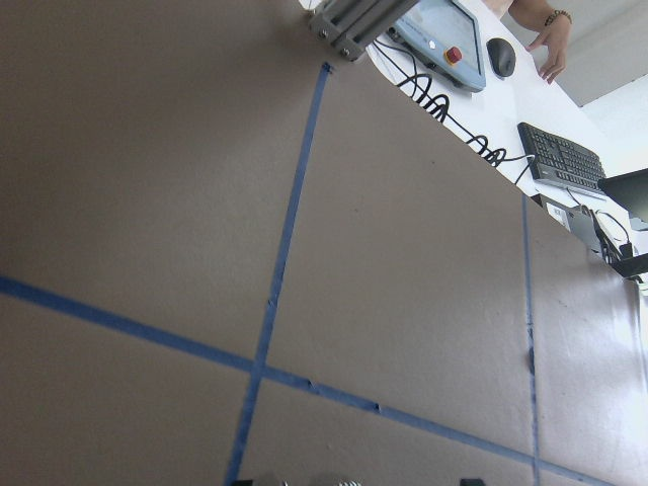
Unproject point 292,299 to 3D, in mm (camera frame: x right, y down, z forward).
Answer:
(-27, 44, 386)

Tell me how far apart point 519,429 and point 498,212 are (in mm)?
285

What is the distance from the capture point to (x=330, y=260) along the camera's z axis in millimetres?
428

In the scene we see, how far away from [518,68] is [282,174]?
0.978 metres

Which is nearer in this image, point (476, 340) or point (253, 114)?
point (253, 114)

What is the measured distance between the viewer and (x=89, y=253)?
0.302 m

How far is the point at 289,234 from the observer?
408 mm

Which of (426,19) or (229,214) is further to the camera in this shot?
(426,19)

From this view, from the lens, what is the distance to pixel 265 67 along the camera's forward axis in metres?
0.465

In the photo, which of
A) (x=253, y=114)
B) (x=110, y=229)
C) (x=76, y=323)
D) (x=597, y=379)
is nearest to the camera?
(x=76, y=323)

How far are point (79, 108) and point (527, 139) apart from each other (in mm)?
936

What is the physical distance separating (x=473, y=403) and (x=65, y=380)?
0.376m

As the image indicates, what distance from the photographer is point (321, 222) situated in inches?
17.23

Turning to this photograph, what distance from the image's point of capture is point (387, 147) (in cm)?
54.5

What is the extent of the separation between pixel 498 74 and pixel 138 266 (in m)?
1.002

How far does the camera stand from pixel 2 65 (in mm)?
312

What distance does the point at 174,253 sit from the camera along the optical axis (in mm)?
338

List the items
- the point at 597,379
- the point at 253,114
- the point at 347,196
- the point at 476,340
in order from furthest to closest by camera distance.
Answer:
the point at 597,379 → the point at 476,340 → the point at 347,196 → the point at 253,114

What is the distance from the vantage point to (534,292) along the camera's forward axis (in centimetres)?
63.6

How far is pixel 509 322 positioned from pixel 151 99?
0.463m

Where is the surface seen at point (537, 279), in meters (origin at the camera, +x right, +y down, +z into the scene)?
(0.295, 0.048, 0.653)

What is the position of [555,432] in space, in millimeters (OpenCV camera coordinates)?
(270, 219, 550)
